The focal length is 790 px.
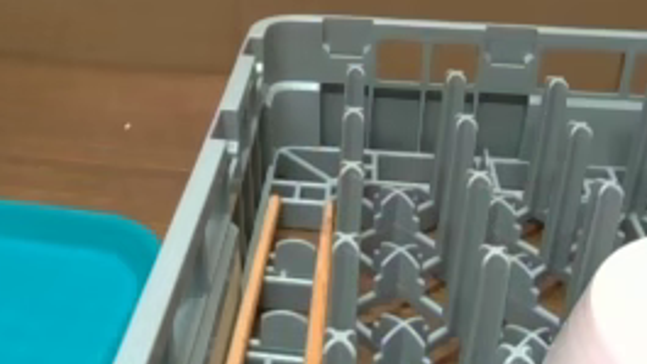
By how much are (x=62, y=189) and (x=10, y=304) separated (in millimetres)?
110

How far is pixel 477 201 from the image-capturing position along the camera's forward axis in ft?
1.105

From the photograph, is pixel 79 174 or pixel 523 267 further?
pixel 79 174

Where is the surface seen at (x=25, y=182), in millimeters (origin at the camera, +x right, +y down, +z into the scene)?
(-188, 0, 489)

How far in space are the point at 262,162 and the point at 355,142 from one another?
0.182 ft

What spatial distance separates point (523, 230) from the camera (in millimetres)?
459

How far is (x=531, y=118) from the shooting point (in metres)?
0.481

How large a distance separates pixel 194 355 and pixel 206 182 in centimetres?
6.6

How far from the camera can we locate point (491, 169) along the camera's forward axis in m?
0.488

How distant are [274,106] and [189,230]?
0.214 metres

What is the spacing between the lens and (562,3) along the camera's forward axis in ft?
1.914

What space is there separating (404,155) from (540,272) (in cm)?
11.7

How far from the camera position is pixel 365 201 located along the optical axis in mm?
452

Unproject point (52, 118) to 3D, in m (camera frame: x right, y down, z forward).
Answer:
(-0.198, -0.046, 0.563)

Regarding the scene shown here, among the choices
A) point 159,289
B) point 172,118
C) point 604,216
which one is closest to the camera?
point 159,289

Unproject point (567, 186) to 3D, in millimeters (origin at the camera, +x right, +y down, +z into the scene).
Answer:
(123, 2, 413)

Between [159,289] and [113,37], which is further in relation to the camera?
[113,37]

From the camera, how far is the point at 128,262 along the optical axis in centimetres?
41.7

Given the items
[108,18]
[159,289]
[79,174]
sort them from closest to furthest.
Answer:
[159,289]
[79,174]
[108,18]

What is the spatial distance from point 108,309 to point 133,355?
0.173m

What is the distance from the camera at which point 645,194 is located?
46.0cm

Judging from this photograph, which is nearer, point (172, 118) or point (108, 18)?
point (172, 118)

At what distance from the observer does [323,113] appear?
49.0 centimetres
